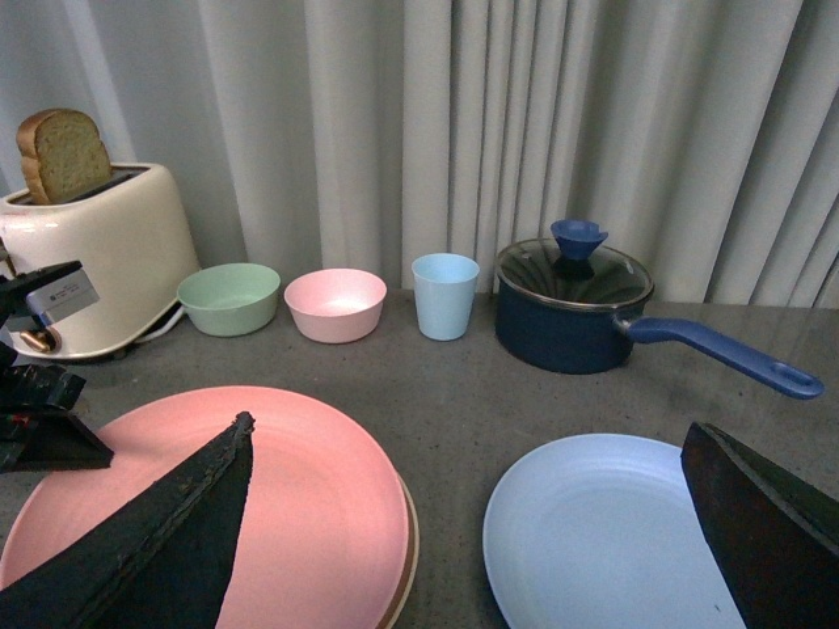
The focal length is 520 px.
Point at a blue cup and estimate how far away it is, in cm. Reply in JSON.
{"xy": [446, 294], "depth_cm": 55.9}
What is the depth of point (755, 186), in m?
0.607
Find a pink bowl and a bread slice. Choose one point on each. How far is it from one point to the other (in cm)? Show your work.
Pink bowl: pixel (337, 302), depth ~ 64.6 cm
Bread slice: pixel (64, 151), depth ~ 52.4 cm
Offset across the image ~ 29.8 cm
Depth offset = 64.6 - 52.4 = 12.2 cm
Total distance = sqrt(offset across the image**2 + depth offset**2) = sqrt(29.8**2 + 12.2**2) = 32.2 cm
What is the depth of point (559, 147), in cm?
59.2
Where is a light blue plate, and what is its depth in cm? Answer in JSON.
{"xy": [618, 537], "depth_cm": 37.3}
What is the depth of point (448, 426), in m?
0.476
